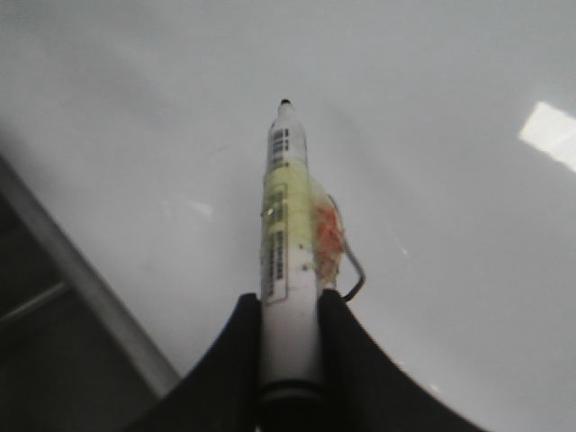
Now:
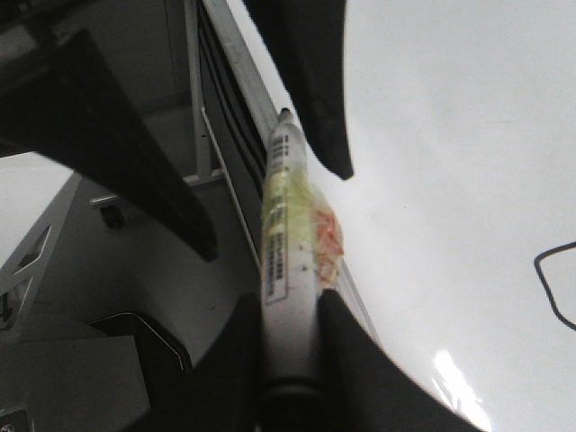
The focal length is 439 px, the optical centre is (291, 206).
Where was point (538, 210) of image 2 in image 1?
hidden
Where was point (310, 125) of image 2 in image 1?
moved
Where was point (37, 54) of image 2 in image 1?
moved
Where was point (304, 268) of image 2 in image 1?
moved
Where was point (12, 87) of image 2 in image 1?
moved
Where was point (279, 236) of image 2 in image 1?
moved
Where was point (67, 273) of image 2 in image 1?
out of view
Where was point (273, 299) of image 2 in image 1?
moved
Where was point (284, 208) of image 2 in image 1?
moved
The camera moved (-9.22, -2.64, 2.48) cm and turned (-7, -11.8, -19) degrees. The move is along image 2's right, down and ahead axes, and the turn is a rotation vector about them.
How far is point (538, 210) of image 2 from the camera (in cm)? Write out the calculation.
In image 1: hidden, so can't triangulate
Depth by eye ≈ 24.8 cm
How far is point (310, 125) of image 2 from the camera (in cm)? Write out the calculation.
In image 1: it moved, so can't triangulate
Depth by eye ≈ 13.4 cm
